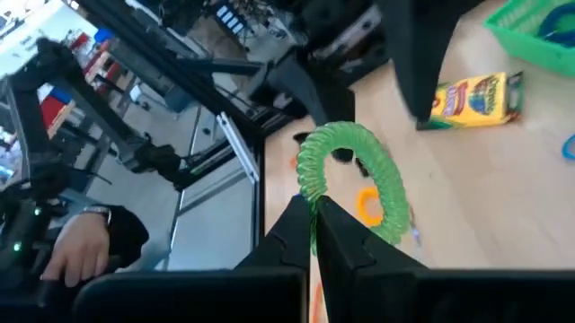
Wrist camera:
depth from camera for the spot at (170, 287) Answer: 1.3in
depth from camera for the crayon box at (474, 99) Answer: 14.1in
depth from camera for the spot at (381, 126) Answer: 17.5in
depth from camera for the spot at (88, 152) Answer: 140.0in
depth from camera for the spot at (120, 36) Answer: 17.8in
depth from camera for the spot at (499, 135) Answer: 12.9in
